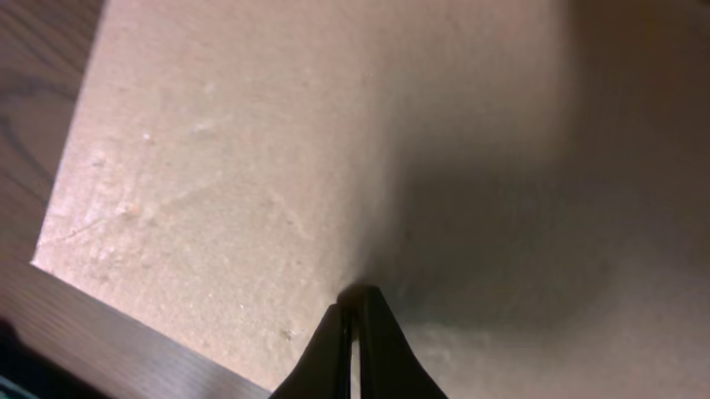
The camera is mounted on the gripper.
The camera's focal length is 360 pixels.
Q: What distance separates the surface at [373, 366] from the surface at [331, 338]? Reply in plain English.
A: The direct distance between the surface at [373, 366] and the surface at [331, 338] works out to 0.5 inches.
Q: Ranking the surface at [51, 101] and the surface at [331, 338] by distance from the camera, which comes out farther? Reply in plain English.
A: Between the surface at [51, 101] and the surface at [331, 338], the greater distance from the camera belongs to the surface at [51, 101].
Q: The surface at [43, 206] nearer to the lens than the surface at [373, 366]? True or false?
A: False
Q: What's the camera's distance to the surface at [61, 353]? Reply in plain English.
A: The camera depth at the surface at [61, 353] is 10.1 inches.
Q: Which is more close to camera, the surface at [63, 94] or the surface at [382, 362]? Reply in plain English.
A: From the camera's viewpoint, the closer of the surface at [63, 94] and the surface at [382, 362] is the surface at [382, 362].
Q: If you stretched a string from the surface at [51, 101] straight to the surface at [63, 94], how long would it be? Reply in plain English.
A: The distance separating the surface at [51, 101] and the surface at [63, 94] is roughly 0.4 inches.
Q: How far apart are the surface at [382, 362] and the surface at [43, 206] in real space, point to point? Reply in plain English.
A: The direct distance between the surface at [382, 362] and the surface at [43, 206] works out to 10.3 inches.
